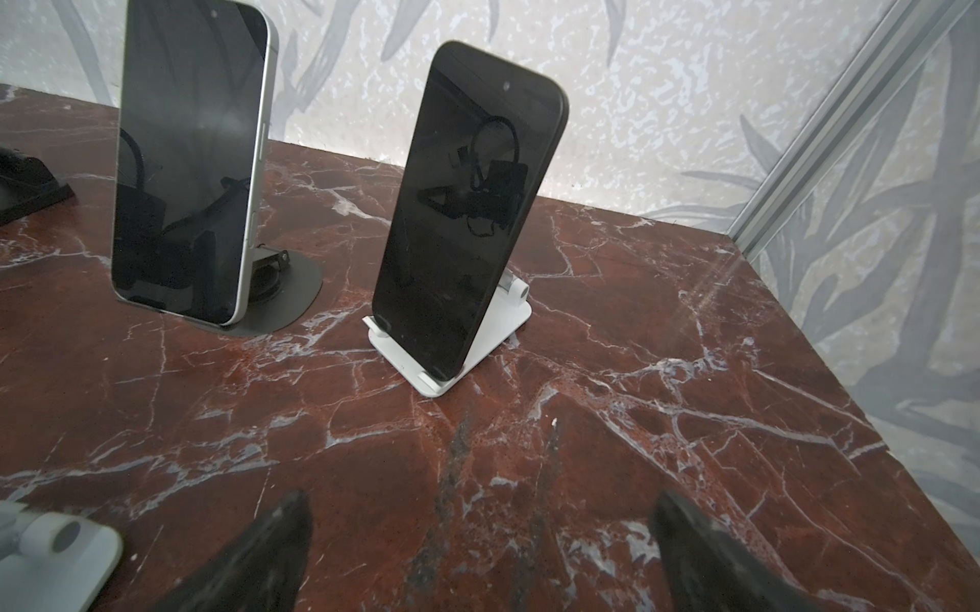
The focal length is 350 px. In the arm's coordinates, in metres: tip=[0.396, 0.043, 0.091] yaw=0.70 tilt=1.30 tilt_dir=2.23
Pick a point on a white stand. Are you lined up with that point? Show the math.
White stand: pixel (507, 329)
Where the gripper would land, going straight down: (443, 581)
Offset right in the picture: about 0.035 m
Offset up in the picture: about 0.134 m
Picture right, in the arm's axes = (cos(yaw), sin(yaw)) = (cos(0.70), sin(0.70)) = (0.765, 0.644)
Picture up, in the arm's axes = (-sin(yaw), cos(yaw)) = (-0.644, 0.765)
Move = offset right * picture right + offset up * picture up = 0.035 * (0.765, 0.644) + 0.134 * (-0.644, 0.765) = (-0.060, 0.125) m
Target = tip + move = (0.396, 0.043) + (-0.060, 0.125) = (0.336, 0.168) m
Length of the move = sqrt((-0.060)^2 + 0.125^2) = 0.139 m
Lined up (within 0.02 m)? 0.139 >= 0.02, so no
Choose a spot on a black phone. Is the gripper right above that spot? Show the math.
Black phone: pixel (466, 212)
Where the gripper would land, going straight down: (443, 581)
Offset right in the picture: about -0.006 m (as if seen from straight overhead; perspective puts the point's pixel right of the landing spot)
Offset up in the picture: about 0.114 m
Picture right, in the arm's axes = (cos(yaw), sin(yaw)) = (cos(0.70), sin(0.70)) = (0.765, 0.644)
Picture up, in the arm's axes = (-sin(yaw), cos(yaw)) = (-0.644, 0.765)
Move = offset right * picture right + offset up * picture up = -0.006 * (0.765, 0.644) + 0.114 * (-0.644, 0.765) = (-0.078, 0.083) m
Target = tip + move = (0.396, 0.043) + (-0.078, 0.083) = (0.318, 0.126) m
Length of the move = sqrt((-0.078)^2 + 0.083^2) = 0.114 m
Lined up (within 0.02 m)? 0.114 >= 0.02, so no
